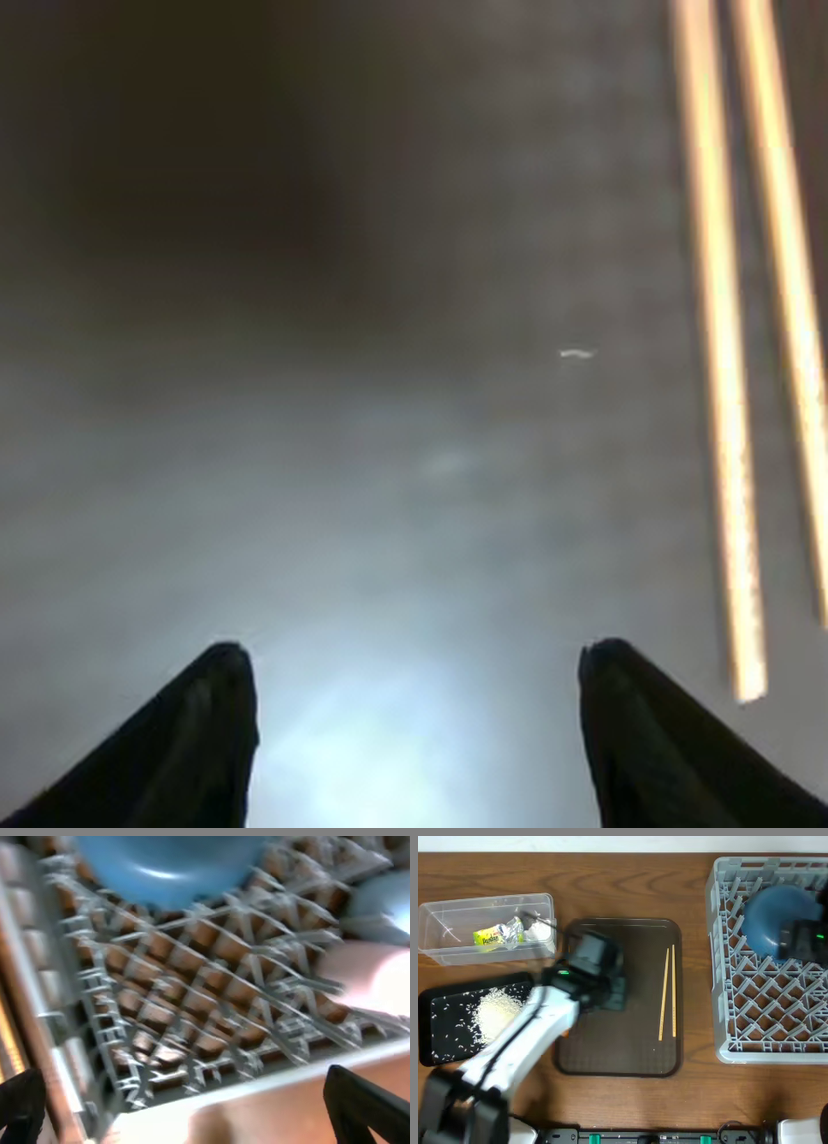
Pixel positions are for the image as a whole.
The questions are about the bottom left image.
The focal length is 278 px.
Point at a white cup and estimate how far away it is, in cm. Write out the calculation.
Position in the image: (385, 976)
Edges: (375, 1013), (385, 944)
Span in pixels = sqrt((385 - 375)**2 + (1013 - 944)**2) = 70 px
True span ~ 6.5 cm
Distance from the camera = focal length * true span / span in pixels = 278 * 6.5 / 70 = 25.8 cm
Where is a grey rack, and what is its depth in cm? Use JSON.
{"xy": [197, 1006], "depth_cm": 34.2}
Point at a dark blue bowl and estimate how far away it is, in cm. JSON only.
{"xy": [163, 862], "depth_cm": 22.9}
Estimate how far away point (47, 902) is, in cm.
29.0
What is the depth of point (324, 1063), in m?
0.332
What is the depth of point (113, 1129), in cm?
36.8
